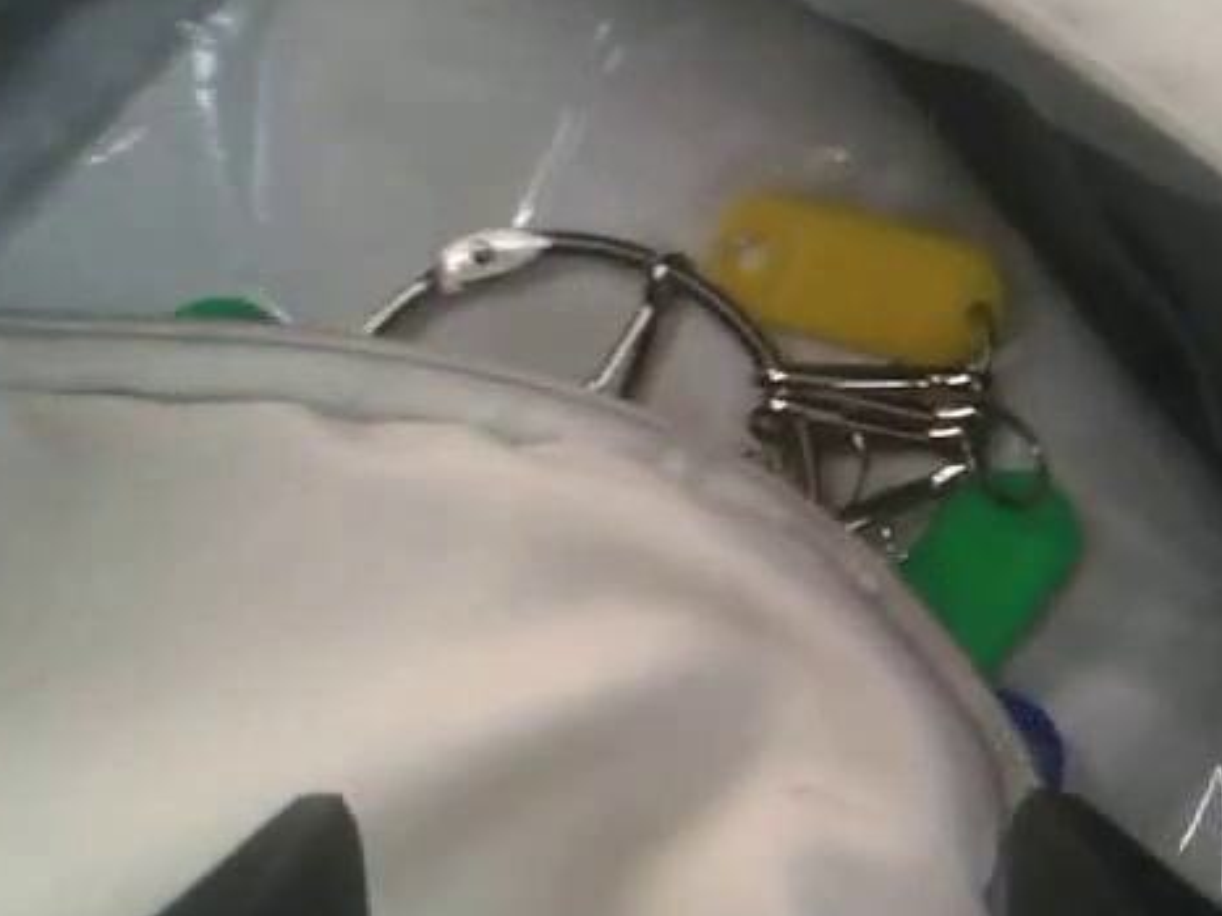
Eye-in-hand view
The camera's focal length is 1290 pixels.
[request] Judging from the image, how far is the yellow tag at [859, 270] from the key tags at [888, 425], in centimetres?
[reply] About 2.4 centimetres
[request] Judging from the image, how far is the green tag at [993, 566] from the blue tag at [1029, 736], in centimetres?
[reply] About 2.7 centimetres
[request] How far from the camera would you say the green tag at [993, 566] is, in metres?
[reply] About 0.203 metres
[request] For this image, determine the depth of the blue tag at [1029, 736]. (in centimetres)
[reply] About 19.9 centimetres
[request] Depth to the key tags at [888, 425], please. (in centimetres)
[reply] About 20.3 centimetres
